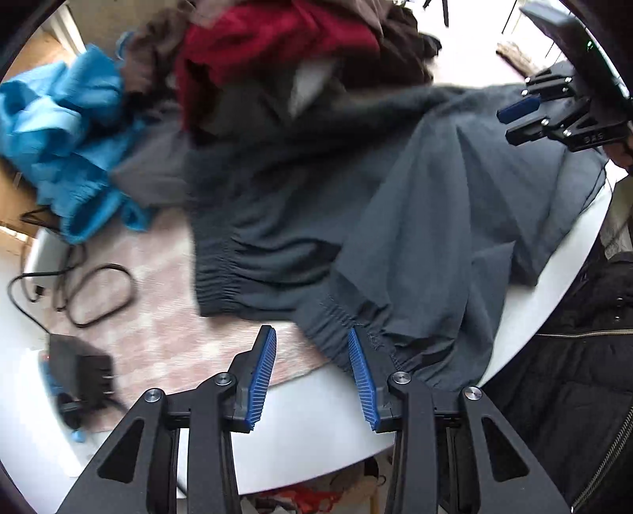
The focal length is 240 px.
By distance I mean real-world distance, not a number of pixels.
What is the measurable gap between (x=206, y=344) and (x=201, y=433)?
112 mm

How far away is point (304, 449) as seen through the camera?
0.422 feet

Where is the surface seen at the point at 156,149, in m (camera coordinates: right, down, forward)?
(-0.129, -0.098, 0.151)

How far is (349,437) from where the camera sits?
0.435 feet

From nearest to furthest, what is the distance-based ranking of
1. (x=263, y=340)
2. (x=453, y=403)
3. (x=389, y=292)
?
(x=453, y=403) < (x=263, y=340) < (x=389, y=292)

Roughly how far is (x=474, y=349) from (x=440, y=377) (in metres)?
0.032

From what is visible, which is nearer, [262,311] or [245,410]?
[245,410]

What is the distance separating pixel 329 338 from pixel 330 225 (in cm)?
7.3

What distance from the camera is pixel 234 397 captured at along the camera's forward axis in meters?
0.069

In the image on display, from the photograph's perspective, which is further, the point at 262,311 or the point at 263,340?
the point at 262,311

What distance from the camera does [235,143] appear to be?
15.4cm

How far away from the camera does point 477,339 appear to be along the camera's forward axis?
13.0 cm

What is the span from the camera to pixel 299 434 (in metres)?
0.132

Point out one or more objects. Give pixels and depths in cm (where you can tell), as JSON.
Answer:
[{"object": "black cable", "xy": [99, 297]}, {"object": "round white table", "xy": [317, 419], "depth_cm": 13.6}, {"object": "dark grey trousers", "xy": [396, 222], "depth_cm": 14.2}, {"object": "pale pink checked cloth", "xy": [166, 316], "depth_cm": 15.6}, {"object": "black power adapter", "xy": [79, 368]}]

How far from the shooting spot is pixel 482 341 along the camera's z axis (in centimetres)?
12.9

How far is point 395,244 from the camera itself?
14.1 cm

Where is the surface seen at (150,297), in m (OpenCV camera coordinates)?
(-0.129, 0.023, 0.160)

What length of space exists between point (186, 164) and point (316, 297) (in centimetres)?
13.6
